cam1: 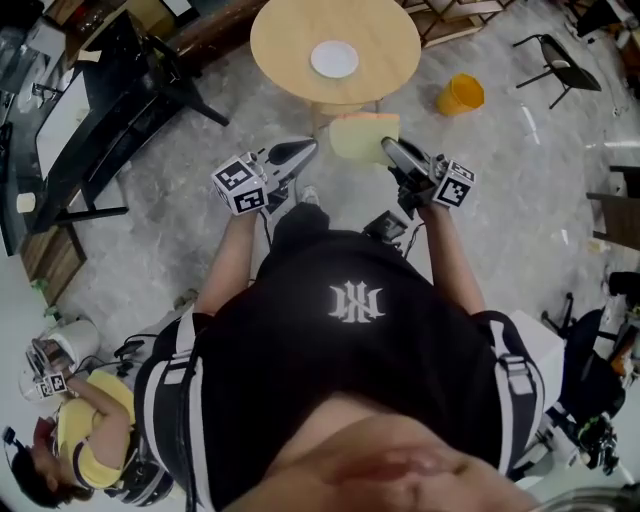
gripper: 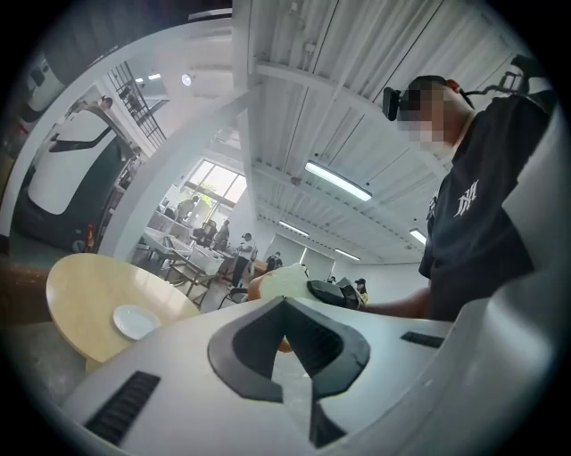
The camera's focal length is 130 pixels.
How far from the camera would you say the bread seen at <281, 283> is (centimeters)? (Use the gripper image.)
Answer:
17
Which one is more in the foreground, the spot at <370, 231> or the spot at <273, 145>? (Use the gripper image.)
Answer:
spot at <273, 145>
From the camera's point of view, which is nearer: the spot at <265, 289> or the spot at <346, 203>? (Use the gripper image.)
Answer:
spot at <265, 289>
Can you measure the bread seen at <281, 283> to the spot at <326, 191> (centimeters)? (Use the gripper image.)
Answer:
276
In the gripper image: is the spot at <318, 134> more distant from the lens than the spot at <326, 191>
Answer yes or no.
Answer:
no
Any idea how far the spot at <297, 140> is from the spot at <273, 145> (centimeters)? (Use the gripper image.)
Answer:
47
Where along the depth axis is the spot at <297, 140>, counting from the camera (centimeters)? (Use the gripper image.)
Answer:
180
